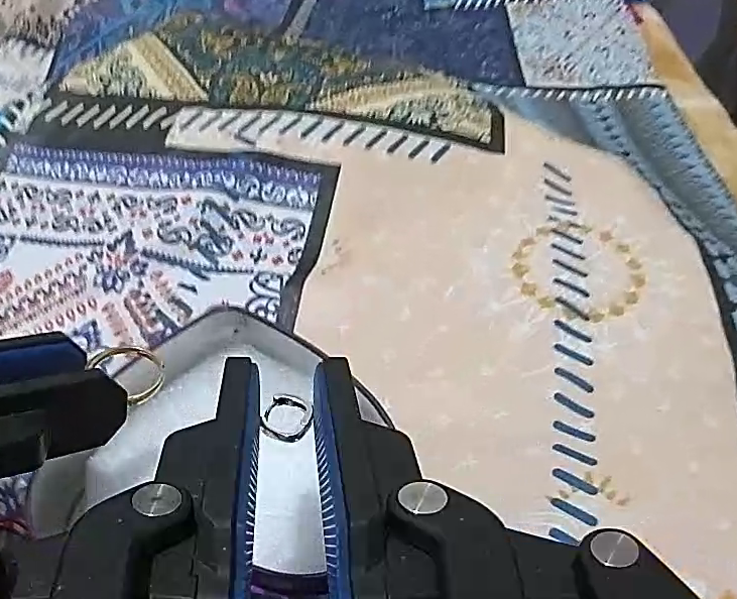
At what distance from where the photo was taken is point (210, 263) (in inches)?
9.87

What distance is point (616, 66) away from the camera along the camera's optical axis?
1.588 feet

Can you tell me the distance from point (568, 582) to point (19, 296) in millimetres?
238

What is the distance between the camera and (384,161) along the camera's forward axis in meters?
0.277

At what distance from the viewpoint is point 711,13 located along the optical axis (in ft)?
3.493

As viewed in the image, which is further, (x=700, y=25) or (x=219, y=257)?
(x=700, y=25)

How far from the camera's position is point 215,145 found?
278mm

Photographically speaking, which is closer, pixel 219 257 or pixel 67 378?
pixel 67 378

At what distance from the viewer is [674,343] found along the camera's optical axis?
20.8 cm

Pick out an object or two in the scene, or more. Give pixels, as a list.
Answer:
- small silver ring [290,416]

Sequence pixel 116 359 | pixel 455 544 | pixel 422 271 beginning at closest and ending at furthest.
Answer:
1. pixel 455 544
2. pixel 116 359
3. pixel 422 271

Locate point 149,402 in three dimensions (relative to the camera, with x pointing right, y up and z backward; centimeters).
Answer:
(-6.6, -3.3, -18.2)

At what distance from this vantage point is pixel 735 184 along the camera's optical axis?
1.271 feet

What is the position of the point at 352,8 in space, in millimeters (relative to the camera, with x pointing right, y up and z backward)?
(-10, 294, -587)

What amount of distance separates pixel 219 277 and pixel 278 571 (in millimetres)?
140

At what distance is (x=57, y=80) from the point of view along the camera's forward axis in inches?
11.83

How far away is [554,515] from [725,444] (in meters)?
0.067

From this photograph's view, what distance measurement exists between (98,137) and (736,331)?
304 mm
